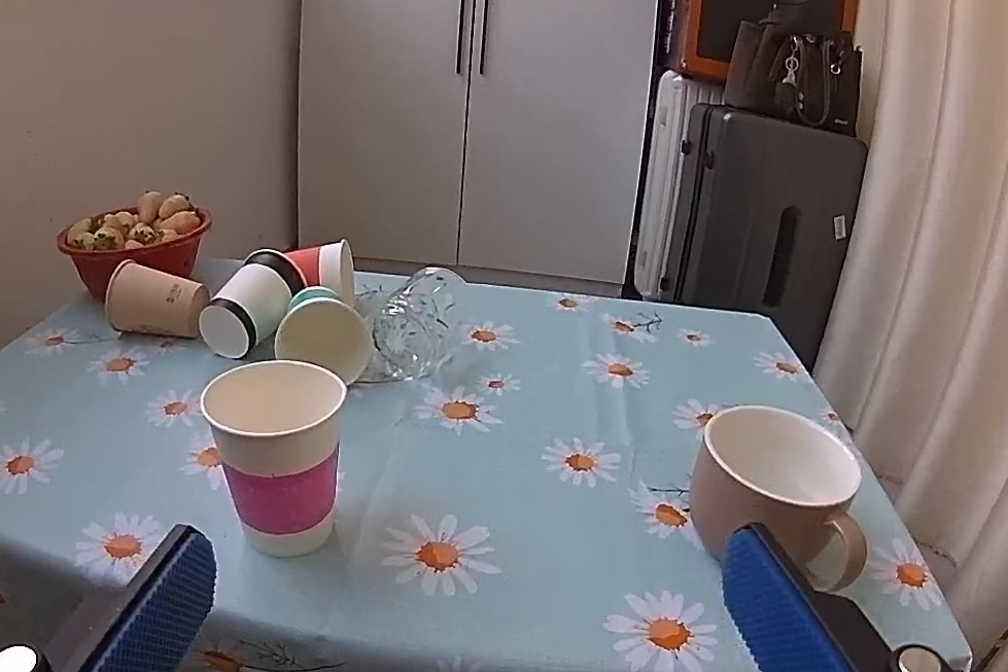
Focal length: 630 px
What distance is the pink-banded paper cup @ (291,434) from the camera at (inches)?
Estimated at 11.3in.
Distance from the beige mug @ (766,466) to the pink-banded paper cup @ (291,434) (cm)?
Just about 28.9cm.
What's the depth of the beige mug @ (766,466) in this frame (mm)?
Around 369mm.
